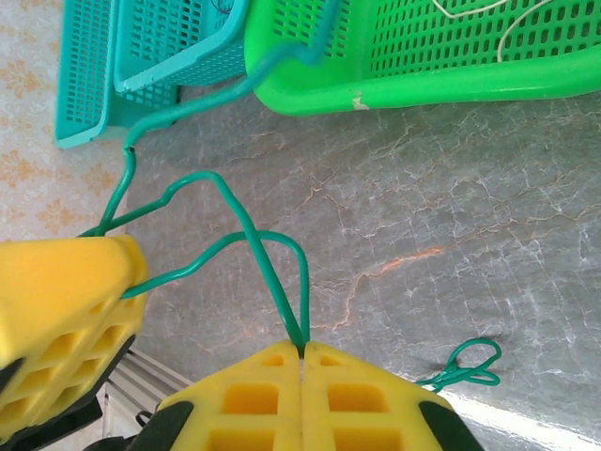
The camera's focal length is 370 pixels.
(1) For the spot at (127,410) and the spot at (351,397), how much farther from the camera is the first (cm)? Round it. Digits only.
Solution: 53
(2) From the camera's viewpoint, is the spot at (508,196) closer in than the spot at (72,283)?
Solution: no
(3) If I'm looking through this camera, how far away is the spot at (568,200) (cm)? Round it. Digits only.
Solution: 21
(4) How far is the spot at (571,69) from the spot at (351,397) (cm)? Round it. Digits only.
Solution: 14
(5) How far back from the lens is the spot at (582,86) (cm)? Round it. Digits only.
Solution: 13
